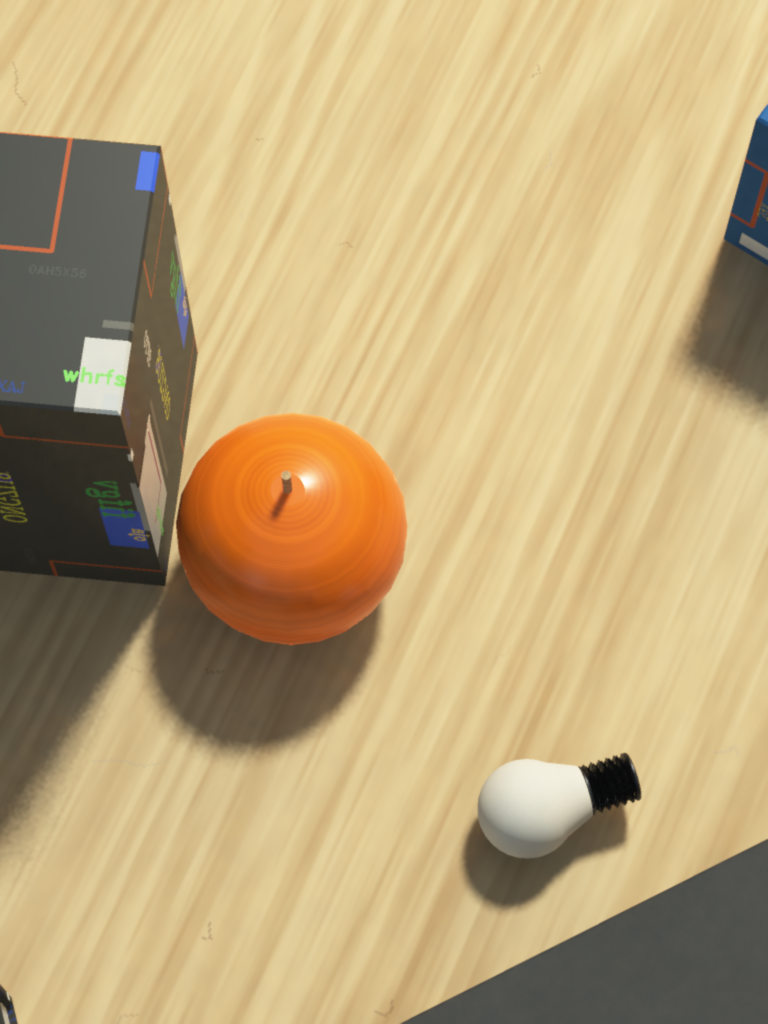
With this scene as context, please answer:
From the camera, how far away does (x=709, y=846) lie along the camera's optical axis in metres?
0.66

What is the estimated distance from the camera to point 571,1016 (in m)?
0.62

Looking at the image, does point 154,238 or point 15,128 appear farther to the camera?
point 15,128

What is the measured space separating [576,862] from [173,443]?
15.9 centimetres

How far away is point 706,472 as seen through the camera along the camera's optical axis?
27.53 inches

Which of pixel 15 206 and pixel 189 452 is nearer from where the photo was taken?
pixel 15 206

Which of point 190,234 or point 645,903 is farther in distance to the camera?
point 190,234

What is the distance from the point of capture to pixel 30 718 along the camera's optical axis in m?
0.67

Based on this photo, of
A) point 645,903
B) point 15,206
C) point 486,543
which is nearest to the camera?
point 15,206

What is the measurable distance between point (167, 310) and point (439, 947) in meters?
0.18

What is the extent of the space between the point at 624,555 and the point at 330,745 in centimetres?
10.0

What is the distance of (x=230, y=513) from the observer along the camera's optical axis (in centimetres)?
63.7

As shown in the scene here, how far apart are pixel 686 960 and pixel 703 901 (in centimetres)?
1.6

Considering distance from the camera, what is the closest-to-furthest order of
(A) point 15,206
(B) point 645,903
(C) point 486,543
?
(A) point 15,206 < (B) point 645,903 < (C) point 486,543

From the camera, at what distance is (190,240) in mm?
727

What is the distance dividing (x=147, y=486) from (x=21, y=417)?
0.06 m

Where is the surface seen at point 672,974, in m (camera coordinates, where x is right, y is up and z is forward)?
(0.074, -0.119, 0.626)

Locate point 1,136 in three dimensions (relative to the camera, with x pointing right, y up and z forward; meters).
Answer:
(-0.094, 0.092, 0.600)

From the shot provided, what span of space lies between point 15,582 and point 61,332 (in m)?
0.13

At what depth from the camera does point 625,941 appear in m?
0.63

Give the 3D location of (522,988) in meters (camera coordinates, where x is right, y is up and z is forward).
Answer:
(0.036, -0.122, 0.625)

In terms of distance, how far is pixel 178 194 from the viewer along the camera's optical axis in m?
0.73

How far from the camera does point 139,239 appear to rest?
1.933 feet
